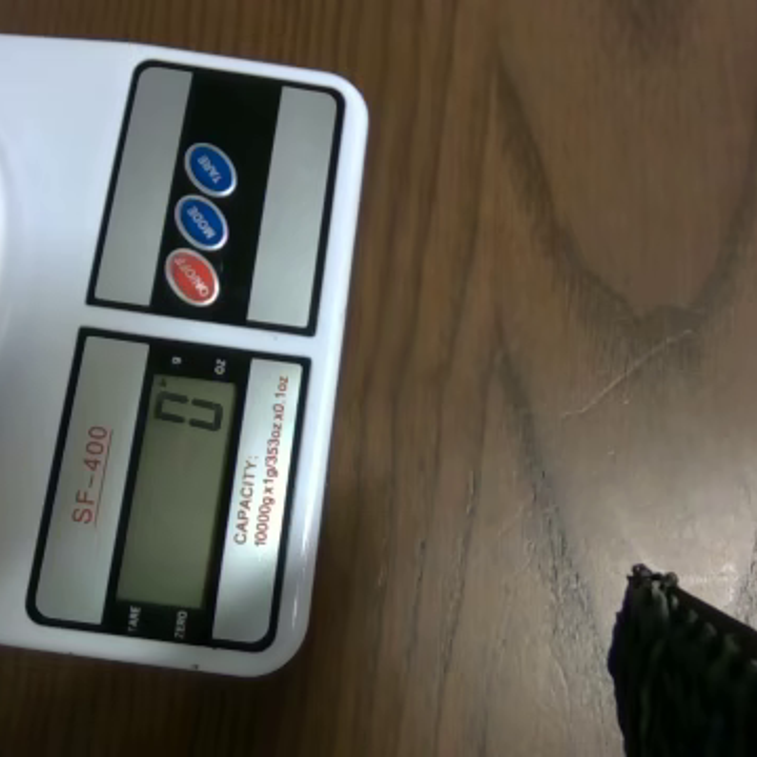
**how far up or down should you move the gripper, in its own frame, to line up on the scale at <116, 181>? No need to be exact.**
0.04 m up

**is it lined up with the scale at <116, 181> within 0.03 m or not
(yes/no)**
no

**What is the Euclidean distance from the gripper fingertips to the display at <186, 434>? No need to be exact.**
0.07 m

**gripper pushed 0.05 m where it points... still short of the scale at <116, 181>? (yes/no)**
yes

